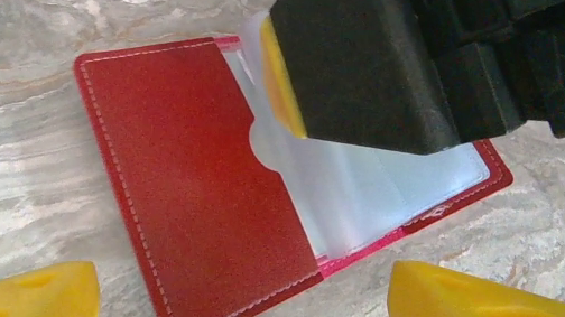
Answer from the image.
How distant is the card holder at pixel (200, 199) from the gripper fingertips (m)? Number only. 0.067
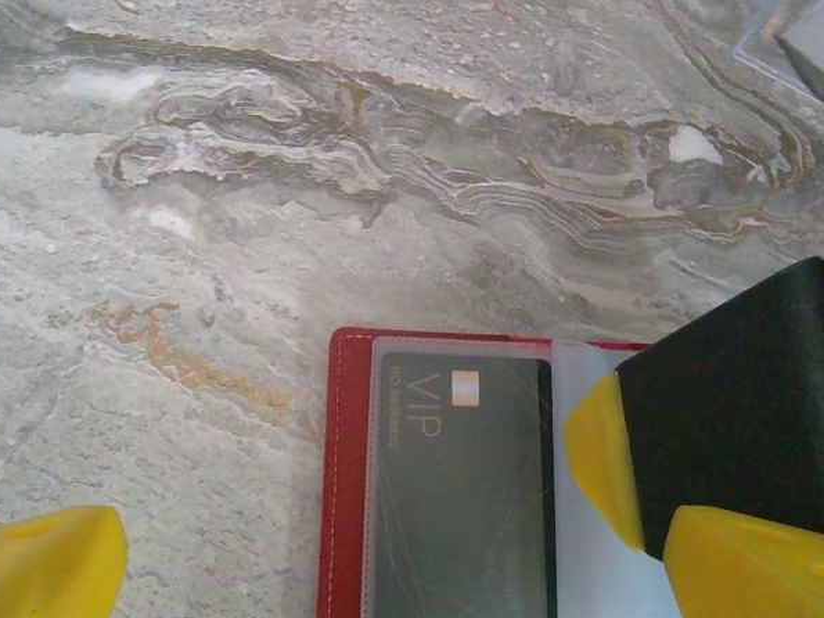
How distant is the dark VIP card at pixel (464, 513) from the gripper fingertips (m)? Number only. 0.077
